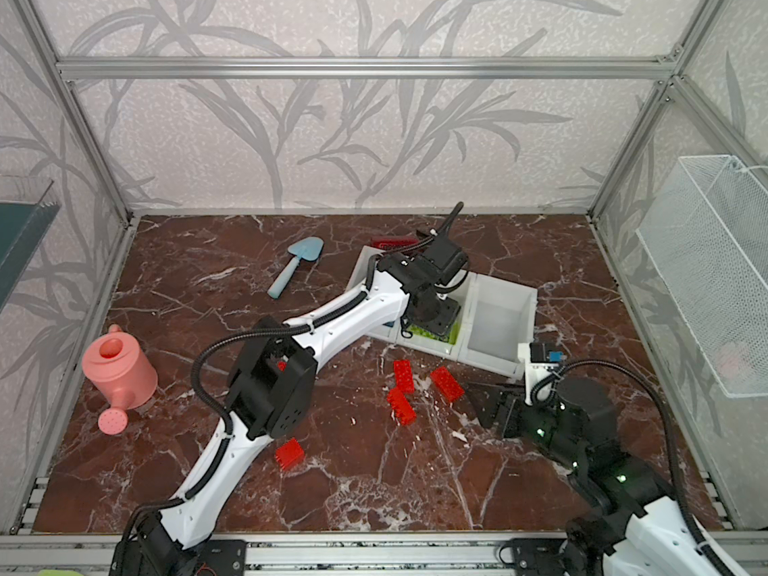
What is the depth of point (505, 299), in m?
0.99
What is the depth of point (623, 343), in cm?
100.6
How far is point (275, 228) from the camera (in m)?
1.21
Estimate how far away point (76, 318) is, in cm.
107.5
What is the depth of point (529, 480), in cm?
83.4
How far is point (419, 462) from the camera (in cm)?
85.2
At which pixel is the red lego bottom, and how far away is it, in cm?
(290, 454), 84.0 cm
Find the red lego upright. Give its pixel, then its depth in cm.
(404, 381), 92.9 cm
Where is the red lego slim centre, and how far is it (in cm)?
(400, 404), 89.4 cm
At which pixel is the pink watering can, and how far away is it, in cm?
(116, 360), 85.0 cm
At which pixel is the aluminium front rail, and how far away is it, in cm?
(311, 566), 76.4 cm
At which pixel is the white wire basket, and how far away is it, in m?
(733, 306), 0.815 m
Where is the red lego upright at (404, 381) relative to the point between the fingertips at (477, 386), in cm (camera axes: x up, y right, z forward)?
-2.0, -10.5, 11.1
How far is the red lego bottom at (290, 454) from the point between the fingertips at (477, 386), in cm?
33.3
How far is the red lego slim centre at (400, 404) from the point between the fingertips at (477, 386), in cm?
15.0
